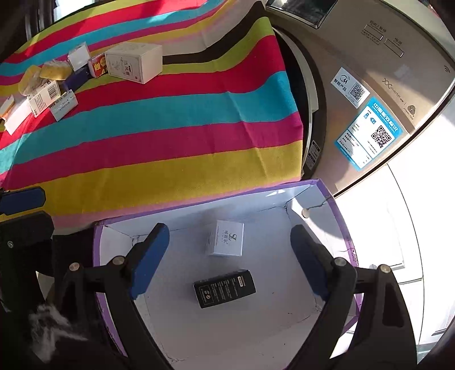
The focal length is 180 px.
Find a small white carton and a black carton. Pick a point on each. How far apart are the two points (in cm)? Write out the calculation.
Small white carton: pixel (226, 238), depth ≈ 19.8 cm
Black carton: pixel (225, 287), depth ≈ 20.6 cm
Offset in the image plane ≈ 8.1 cm
Depth offset = 20.6 − 19.8 = 0.8 cm
Distance = √(offset in the image plane² + depth offset²) = √(8.1² + 0.8²) = 8.1 cm
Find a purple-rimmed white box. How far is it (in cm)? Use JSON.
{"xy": [287, 322], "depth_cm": 21.8}
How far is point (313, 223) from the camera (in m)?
0.262
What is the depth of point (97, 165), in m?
0.144
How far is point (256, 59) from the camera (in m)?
0.225
